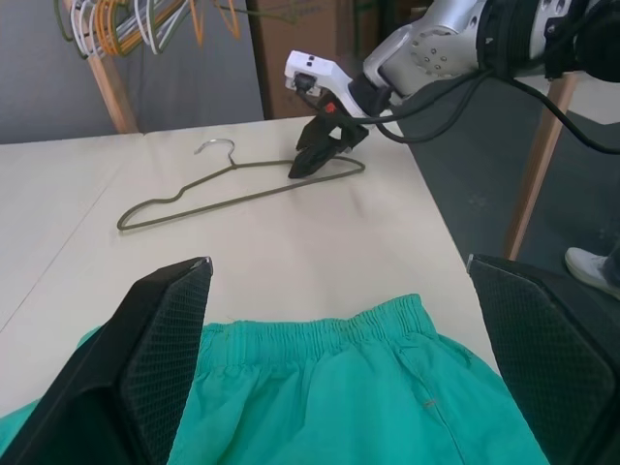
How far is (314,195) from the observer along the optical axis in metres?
0.427

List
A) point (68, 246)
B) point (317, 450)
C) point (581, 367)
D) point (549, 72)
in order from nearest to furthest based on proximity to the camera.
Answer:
point (581, 367) < point (317, 450) < point (549, 72) < point (68, 246)

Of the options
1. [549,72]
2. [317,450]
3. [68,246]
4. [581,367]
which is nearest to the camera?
[581,367]

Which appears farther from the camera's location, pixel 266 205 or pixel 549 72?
pixel 266 205

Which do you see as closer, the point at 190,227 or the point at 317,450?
the point at 317,450

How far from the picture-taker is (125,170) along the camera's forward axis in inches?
20.76

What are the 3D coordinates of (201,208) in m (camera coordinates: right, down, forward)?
(-0.122, -0.029, 0.428)

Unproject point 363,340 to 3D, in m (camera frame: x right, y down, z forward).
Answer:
(0.033, 0.067, 0.240)

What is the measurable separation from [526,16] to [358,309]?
0.812 ft

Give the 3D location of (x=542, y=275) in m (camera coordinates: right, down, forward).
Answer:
(0.048, 0.008, 0.078)

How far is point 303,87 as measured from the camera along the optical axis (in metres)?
0.381

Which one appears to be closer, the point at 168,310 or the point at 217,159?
the point at 168,310

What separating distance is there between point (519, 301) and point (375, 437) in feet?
0.491

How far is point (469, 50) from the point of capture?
0.305m

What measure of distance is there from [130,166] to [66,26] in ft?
0.620

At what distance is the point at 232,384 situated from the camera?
0.226m

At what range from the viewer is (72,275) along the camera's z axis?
366 mm

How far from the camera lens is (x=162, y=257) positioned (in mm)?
372

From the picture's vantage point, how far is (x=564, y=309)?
2.68 inches

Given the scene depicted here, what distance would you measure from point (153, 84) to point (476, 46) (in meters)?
0.596

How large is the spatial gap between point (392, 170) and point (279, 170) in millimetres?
139

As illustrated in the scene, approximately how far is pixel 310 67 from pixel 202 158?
0.223m

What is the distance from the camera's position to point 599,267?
4.001 feet
